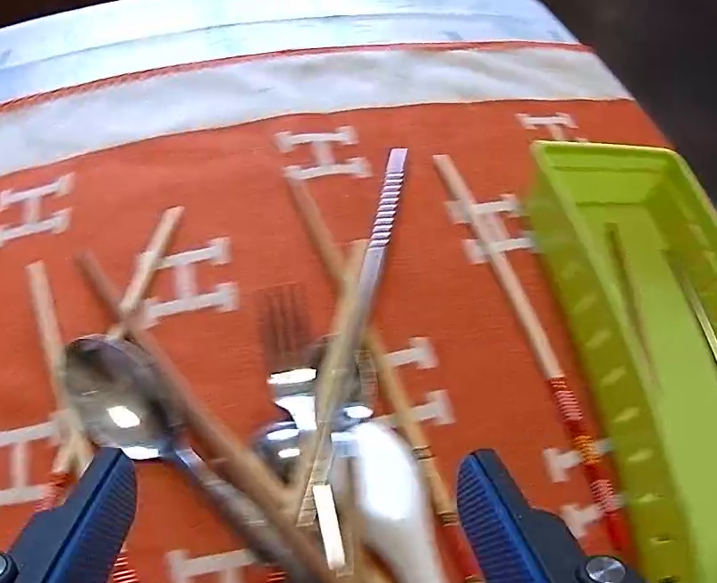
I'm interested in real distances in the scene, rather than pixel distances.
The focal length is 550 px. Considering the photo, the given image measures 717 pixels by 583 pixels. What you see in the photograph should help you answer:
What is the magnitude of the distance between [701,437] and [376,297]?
7.84 inches

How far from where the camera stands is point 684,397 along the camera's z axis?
26.7 centimetres

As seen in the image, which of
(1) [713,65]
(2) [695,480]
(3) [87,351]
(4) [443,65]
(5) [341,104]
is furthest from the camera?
(1) [713,65]

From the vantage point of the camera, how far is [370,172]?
319 millimetres

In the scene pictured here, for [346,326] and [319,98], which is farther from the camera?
[319,98]

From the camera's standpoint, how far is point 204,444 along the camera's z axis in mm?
221

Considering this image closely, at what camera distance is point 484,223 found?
31.0 centimetres

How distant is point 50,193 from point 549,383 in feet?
0.96

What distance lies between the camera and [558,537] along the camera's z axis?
8.5 cm

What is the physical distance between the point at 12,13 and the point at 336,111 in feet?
2.16

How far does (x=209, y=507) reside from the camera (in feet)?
0.68

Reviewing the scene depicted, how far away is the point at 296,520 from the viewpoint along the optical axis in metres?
0.20

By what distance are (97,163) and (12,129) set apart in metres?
0.08

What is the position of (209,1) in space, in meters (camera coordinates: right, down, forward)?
(-0.121, -0.253, 0.416)

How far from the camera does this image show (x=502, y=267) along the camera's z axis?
291mm

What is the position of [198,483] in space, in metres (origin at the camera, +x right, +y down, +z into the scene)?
(-0.065, 0.079, 0.209)

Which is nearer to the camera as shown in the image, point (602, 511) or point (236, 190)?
point (602, 511)

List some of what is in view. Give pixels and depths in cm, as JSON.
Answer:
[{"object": "steel spoon", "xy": [114, 396], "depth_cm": 21.4}, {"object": "fork", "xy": [289, 338], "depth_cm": 25.4}, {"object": "white ceramic spoon", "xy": [405, 517], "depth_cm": 20.1}]
